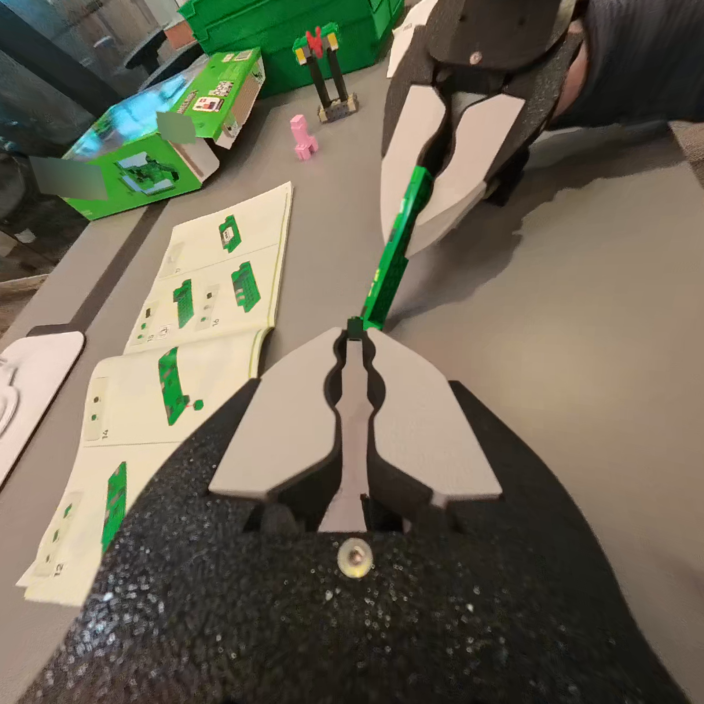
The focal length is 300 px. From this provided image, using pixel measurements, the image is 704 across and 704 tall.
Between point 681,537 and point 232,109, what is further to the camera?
point 232,109

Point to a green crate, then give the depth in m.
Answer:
(289, 22), 0.407 m

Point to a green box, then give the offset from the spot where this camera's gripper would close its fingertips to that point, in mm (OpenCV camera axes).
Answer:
(145, 152), offset (-272, -253, 244)

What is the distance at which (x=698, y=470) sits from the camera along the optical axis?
12.9 cm

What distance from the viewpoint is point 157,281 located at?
0.348 meters

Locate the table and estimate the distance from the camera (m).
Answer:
(533,343), 0.177 m

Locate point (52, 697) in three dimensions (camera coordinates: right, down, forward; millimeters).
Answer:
(-39, 45, 39)

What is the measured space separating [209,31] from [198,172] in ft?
0.777

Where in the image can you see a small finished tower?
(327,76)

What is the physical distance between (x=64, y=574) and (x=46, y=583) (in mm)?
15

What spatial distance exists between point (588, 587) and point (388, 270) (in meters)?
0.158

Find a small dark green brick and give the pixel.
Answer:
[354, 328]

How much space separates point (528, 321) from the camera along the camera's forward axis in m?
0.184

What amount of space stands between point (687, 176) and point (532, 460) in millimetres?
256

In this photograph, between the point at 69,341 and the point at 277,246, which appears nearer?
the point at 277,246

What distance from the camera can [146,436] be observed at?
23.5 cm

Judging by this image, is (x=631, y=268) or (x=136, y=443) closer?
(x=631, y=268)

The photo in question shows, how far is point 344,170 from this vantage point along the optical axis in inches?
13.00

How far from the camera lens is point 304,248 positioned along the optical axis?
0.290 m

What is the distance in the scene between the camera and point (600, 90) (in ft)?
0.583

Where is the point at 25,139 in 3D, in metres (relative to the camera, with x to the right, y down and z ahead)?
(-2.656, -1.726, 2.400)

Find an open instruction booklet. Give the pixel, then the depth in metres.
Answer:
(228, 274), 0.307 metres

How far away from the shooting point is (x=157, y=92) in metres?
0.470
